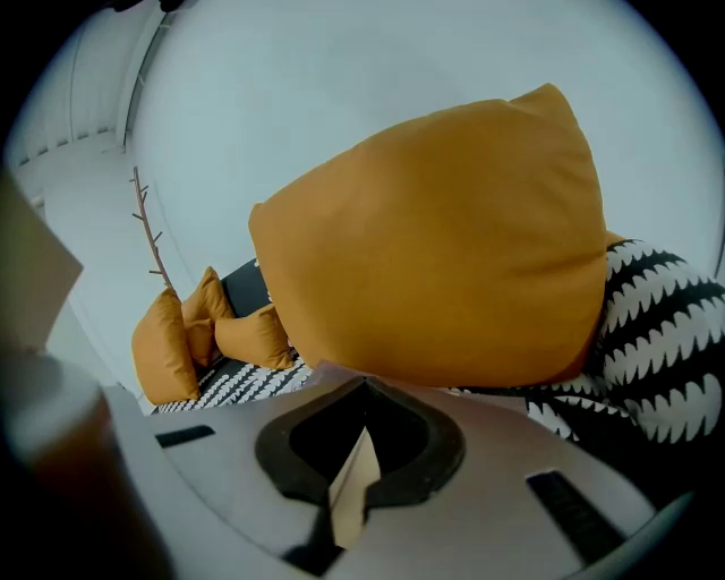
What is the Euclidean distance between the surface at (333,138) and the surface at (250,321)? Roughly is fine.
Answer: approx. 56 cm
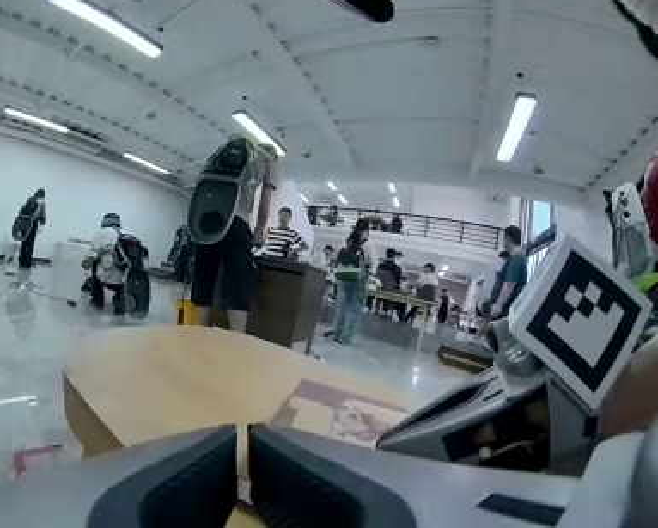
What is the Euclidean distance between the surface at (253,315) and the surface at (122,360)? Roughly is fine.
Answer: approx. 152 cm
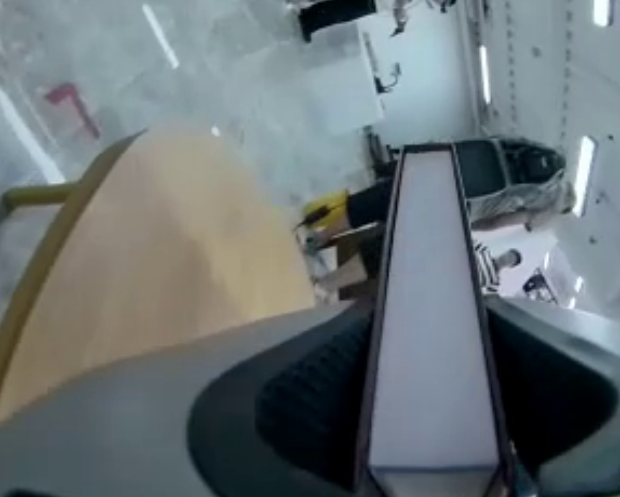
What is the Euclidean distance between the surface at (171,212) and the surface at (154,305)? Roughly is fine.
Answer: approx. 10 cm
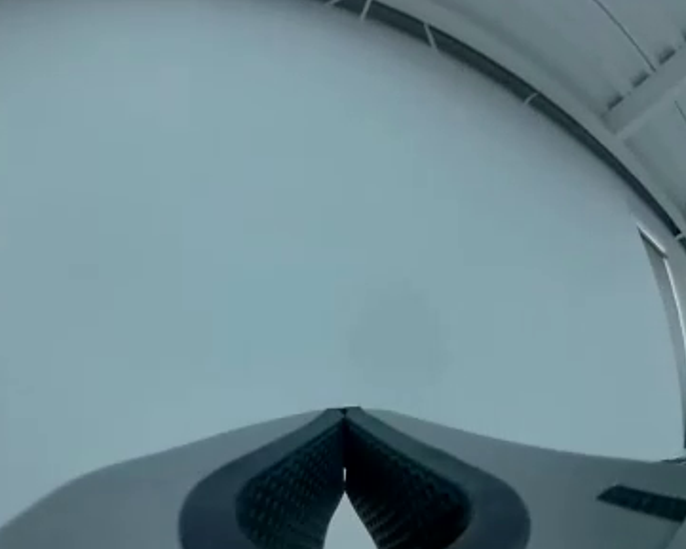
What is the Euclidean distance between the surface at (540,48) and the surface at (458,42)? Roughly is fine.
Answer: approx. 52 cm
